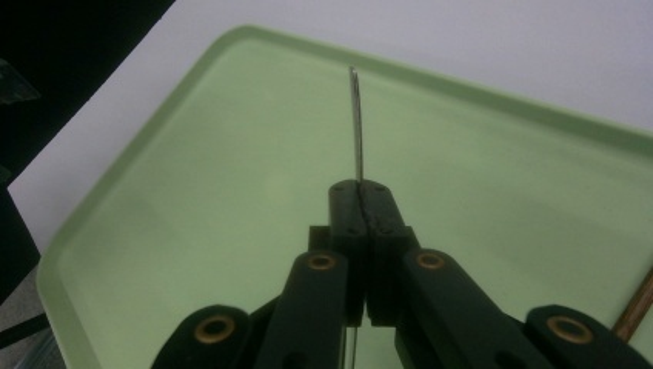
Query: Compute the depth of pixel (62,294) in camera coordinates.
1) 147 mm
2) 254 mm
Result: 2
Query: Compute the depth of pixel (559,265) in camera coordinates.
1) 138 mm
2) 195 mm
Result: 1
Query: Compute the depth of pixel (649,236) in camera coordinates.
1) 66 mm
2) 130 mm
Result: 2
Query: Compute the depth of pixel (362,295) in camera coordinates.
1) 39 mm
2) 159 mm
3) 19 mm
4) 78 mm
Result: 4
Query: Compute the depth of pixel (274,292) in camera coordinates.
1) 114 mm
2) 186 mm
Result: 2
